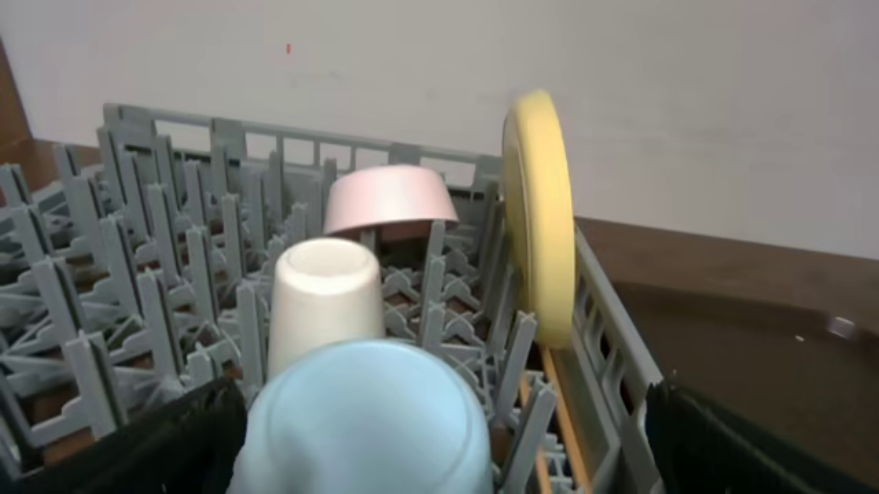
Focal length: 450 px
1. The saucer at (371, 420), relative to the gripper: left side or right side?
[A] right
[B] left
[B] left
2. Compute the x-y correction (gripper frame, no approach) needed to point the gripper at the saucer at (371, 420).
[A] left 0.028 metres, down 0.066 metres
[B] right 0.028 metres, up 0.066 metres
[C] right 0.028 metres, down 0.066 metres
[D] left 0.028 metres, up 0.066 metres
[A] left 0.028 metres, down 0.066 metres
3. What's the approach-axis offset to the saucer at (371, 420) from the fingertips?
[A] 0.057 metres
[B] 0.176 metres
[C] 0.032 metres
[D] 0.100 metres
[A] 0.057 metres
